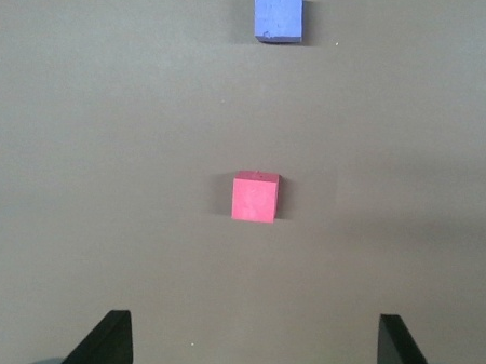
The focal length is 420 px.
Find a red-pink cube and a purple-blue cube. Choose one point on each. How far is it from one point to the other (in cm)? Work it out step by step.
Red-pink cube: at (254, 197), depth ≈ 58.6 cm
Purple-blue cube: at (279, 16), depth ≈ 53.5 cm
Gap across the image ≈ 23.6 cm
Depth gap = 58.6 - 53.5 = 5.1 cm
Total distance = √(gap across the image² + depth gap²) = √(23.6² + 5.1²) = 24.1 cm
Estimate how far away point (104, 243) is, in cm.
67.0
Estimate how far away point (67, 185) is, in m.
0.65
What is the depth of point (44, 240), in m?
0.67
